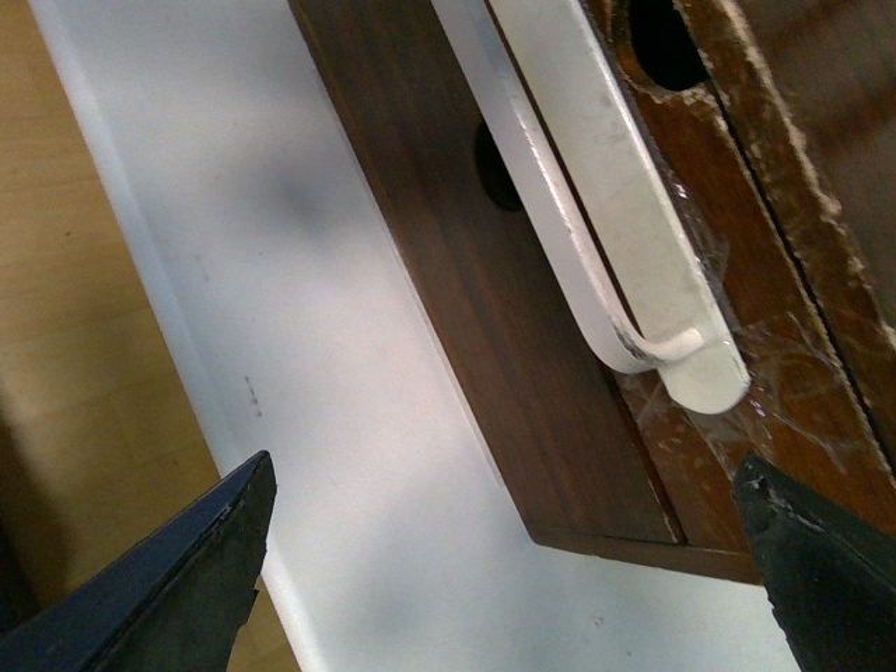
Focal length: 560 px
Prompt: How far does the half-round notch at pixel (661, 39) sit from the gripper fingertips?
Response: Distance is 13.9 centimetres.

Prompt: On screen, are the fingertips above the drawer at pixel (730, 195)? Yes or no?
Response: No.

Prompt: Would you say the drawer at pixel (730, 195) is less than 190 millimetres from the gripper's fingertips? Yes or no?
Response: yes

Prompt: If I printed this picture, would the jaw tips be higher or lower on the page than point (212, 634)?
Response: The jaw tips are higher in the picture.

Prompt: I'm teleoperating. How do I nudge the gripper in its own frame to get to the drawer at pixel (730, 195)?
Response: The gripper should go 6.8 centimetres right, 2.9 centimetres up and 7.5 centimetres forward.

